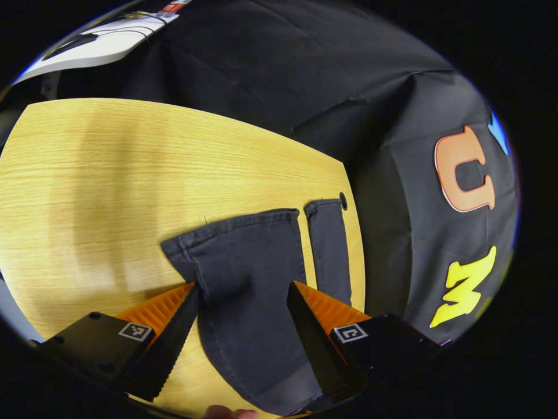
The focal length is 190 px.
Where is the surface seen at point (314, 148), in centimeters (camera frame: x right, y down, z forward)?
(14.7, -27.5, 69.9)

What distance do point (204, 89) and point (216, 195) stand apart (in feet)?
1.903

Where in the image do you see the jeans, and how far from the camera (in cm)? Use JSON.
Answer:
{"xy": [249, 291], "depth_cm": 17.3}

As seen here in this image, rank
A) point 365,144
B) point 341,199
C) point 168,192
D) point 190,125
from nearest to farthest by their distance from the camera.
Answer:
point 168,192 < point 190,125 < point 341,199 < point 365,144

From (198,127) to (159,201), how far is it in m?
0.106

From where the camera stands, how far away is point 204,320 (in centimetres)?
12.8

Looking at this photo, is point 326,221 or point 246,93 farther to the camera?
point 246,93

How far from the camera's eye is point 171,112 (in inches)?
5.87

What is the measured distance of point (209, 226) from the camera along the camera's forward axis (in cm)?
15.7

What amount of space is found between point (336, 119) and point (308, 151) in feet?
1.172

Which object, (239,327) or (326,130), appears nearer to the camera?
(239,327)

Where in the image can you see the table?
(110,192)

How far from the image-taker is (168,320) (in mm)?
72

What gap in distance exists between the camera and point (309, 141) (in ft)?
2.304

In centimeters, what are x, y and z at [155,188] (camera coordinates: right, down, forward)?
(-9.9, -2.1, 12.6)

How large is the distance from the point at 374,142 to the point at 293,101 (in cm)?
32.6

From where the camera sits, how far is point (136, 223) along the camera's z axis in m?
0.110

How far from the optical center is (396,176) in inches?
20.30

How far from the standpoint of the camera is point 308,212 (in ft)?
0.963
